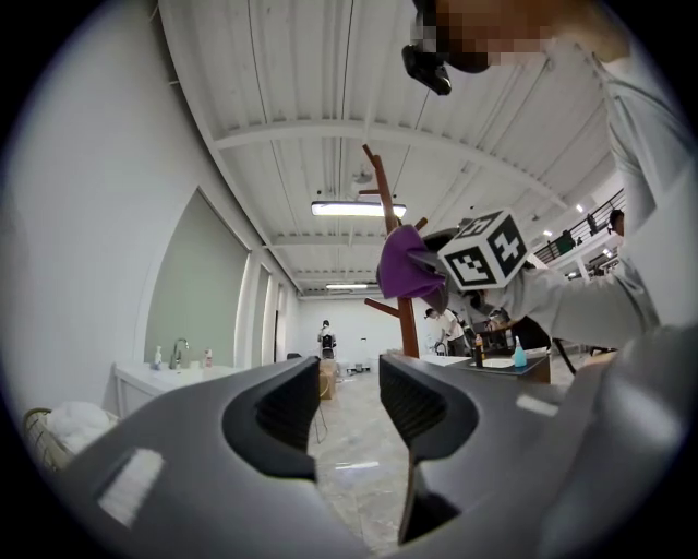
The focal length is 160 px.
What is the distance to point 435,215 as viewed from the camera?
93.95 inches

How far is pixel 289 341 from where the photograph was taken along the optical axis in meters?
3.733

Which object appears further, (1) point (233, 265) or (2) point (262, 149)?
(1) point (233, 265)

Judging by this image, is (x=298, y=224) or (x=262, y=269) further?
(x=262, y=269)

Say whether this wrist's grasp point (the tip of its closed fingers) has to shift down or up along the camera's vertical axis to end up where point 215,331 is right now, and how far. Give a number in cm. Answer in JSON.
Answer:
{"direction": "down", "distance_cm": 58.0}

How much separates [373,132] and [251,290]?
2.539m

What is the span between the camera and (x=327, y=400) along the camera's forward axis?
2405 mm

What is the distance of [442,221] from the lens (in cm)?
250.3

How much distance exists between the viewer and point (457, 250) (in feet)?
0.539

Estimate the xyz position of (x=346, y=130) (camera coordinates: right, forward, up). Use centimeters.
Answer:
(-3.7, 109.3, 121.7)

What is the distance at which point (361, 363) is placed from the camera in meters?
4.288

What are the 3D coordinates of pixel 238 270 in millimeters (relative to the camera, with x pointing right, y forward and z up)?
(-1662, 2152, 105)

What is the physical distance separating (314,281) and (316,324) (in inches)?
48.17

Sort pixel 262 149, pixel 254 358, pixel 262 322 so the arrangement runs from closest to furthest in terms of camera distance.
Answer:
pixel 262 149
pixel 254 358
pixel 262 322

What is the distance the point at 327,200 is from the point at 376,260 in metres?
2.010

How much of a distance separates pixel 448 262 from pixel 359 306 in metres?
4.457

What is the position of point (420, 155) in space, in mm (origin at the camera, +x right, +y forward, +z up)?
(755, 1464, 1322)

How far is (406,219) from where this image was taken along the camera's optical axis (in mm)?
2487

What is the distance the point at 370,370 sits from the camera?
4.256 metres

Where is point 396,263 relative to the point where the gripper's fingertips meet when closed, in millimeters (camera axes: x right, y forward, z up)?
(81, 204, 80)

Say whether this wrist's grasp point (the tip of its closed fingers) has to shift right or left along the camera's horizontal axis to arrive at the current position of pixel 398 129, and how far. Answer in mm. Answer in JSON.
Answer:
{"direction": "right", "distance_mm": 423}

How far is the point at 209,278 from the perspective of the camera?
1.514 meters

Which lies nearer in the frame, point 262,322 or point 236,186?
point 236,186

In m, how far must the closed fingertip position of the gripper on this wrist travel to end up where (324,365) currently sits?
3.392

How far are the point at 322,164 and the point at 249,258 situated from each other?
6.178 ft

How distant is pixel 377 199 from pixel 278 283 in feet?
9.184

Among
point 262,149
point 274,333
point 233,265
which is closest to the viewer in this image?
point 262,149
